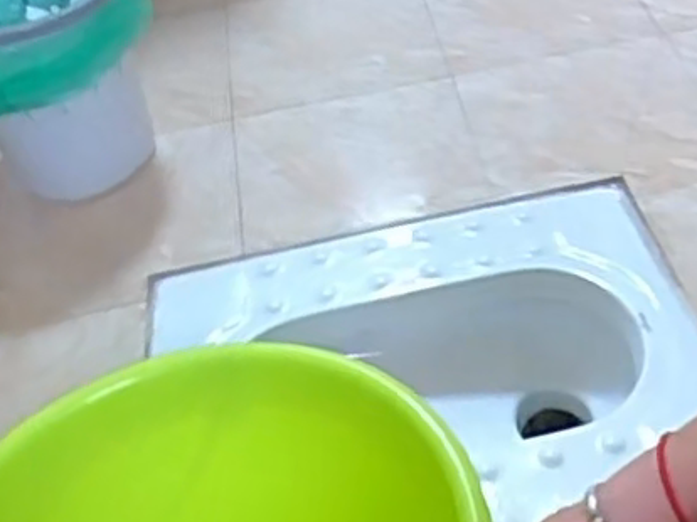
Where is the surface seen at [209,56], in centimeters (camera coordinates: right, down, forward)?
(-19.5, -28.8, 143.5)

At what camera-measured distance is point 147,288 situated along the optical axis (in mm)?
1144

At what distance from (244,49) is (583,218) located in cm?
58.3

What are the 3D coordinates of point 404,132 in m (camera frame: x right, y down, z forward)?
(0.072, -0.164, 1.282)

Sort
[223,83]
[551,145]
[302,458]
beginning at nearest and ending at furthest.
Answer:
1. [302,458]
2. [551,145]
3. [223,83]

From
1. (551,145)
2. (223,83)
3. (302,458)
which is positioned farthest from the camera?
(223,83)

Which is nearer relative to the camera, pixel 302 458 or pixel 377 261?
pixel 302 458

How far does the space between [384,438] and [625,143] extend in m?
0.65

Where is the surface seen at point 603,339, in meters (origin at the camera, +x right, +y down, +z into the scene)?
(0.285, 0.087, 1.120)

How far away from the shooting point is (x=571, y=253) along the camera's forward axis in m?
1.09

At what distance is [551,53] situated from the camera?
1.34 m

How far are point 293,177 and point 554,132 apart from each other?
0.32m

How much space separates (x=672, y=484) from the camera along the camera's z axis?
0.39m

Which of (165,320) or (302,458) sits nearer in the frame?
(302,458)

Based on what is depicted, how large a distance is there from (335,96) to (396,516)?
78.2cm

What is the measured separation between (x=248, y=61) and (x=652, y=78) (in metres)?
0.56

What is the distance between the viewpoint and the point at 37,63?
107.2 centimetres

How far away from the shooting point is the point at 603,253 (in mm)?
1084

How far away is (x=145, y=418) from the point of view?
2.112ft

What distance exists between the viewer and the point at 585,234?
1109mm

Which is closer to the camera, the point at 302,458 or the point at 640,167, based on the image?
the point at 302,458

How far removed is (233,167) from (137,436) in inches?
25.95

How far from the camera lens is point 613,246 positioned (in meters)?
1.09
